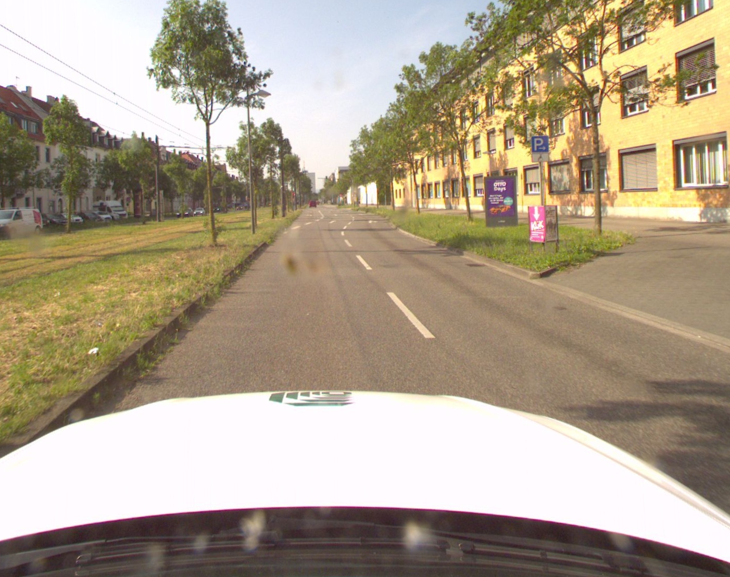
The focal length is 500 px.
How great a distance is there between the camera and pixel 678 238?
15.7 meters

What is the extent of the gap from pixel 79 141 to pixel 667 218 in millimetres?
30217

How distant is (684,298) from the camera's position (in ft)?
26.9

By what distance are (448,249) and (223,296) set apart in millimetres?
9717

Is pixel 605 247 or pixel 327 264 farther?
pixel 605 247

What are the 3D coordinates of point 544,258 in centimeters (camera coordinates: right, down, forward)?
(372, -70, 1142)

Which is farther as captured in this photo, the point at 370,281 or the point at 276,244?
the point at 276,244

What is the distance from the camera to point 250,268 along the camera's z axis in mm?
11848

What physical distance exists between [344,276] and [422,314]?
3641 mm

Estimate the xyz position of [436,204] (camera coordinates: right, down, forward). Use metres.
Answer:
(8.32, -10.23, 62.58)

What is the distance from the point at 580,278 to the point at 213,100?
12.4 metres

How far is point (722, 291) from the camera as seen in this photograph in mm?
8484

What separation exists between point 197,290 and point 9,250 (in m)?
15.4

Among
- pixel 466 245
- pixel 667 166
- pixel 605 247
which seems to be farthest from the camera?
pixel 667 166

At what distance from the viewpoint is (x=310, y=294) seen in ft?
28.3

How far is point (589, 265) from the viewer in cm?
1174

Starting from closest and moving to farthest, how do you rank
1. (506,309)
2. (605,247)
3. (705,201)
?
(506,309) → (605,247) → (705,201)

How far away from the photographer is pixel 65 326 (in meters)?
5.99

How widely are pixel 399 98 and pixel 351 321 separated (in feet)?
80.1

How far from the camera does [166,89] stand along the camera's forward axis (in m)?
14.6

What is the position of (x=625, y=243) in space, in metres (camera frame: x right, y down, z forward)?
(7.10, -1.33, 15.11)

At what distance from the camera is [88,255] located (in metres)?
15.5
